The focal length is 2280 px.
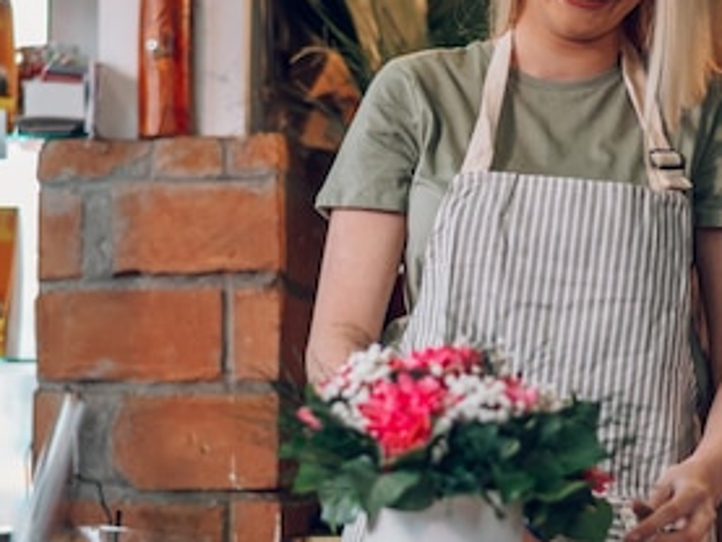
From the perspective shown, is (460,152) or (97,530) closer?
(460,152)

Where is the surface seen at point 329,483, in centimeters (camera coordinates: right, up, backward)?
(-2, -15, -158)

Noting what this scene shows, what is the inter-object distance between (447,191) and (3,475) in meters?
1.33

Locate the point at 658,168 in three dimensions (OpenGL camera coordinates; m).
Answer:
(0.29, 0.10, -2.23)

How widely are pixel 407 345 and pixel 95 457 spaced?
2.74 ft

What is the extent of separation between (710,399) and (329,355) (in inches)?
18.8

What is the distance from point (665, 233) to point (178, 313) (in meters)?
0.93

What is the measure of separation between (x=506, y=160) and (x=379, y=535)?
0.73 m

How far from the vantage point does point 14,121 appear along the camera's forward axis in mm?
3087

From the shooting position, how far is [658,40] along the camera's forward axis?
2.23 metres

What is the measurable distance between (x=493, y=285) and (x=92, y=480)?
3.01ft

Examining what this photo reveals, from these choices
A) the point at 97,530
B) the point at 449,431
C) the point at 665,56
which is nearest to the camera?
the point at 449,431

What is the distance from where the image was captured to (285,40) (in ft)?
10.8

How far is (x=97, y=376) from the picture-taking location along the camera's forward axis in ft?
9.76

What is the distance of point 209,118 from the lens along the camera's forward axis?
9.92 feet

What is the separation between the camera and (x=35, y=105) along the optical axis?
3.01 metres

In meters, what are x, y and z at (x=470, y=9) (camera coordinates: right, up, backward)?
(0.16, 0.37, -3.24)

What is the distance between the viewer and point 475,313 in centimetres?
222

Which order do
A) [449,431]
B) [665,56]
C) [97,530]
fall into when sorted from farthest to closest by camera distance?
1. [97,530]
2. [665,56]
3. [449,431]

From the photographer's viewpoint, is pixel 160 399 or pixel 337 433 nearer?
pixel 337 433

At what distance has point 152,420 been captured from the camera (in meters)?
2.96

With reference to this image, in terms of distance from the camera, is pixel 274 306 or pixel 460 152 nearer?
pixel 460 152

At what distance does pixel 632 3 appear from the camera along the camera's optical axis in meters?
2.23
